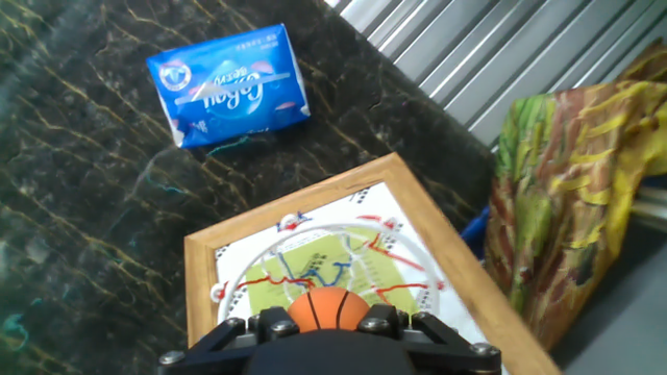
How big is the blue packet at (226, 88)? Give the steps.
Real size ~ 13.8 cm
Edges: (162, 104), (299, 71)
Size in the image = sqrt((299 - 162)**2 + (104 - 71)**2) = 141 px
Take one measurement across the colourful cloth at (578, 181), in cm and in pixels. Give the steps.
Real size ~ 15.3 cm
Edges: (500, 136), (628, 210)
Size in the image = sqrt((628 - 500)**2 + (210 - 136)**2) = 148 px
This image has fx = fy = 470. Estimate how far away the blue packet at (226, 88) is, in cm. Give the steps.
Distance from the camera = focal length * real size / size in the image = 470 * 13.8 / 141 = 46.0 cm
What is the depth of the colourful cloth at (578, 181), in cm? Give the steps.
Distance from the camera = focal length * real size / size in the image = 470 * 15.3 / 148 = 48.6 cm
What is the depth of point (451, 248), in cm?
41.7
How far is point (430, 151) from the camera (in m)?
0.551
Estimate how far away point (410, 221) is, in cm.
46.3
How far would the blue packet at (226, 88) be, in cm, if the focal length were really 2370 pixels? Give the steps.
Distance from the camera = focal length * real size / size in the image = 2370 * 13.8 / 141 = 232.0 cm
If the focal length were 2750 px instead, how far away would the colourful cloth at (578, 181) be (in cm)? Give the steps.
Distance from the camera = focal length * real size / size in the image = 2750 * 15.3 / 148 = 284.3 cm
